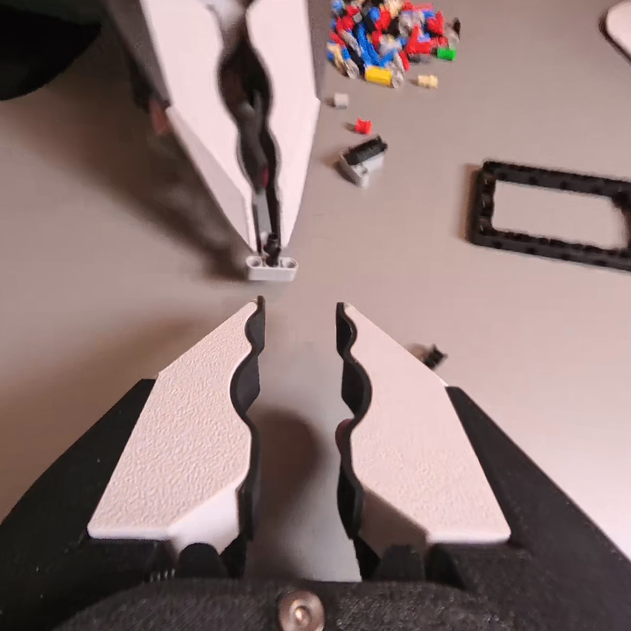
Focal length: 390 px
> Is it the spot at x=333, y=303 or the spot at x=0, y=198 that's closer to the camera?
spot at x=333, y=303
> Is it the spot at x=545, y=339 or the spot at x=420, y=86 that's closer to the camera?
spot at x=545, y=339
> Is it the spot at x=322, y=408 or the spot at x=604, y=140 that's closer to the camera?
spot at x=322, y=408
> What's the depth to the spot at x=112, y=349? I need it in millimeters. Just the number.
182
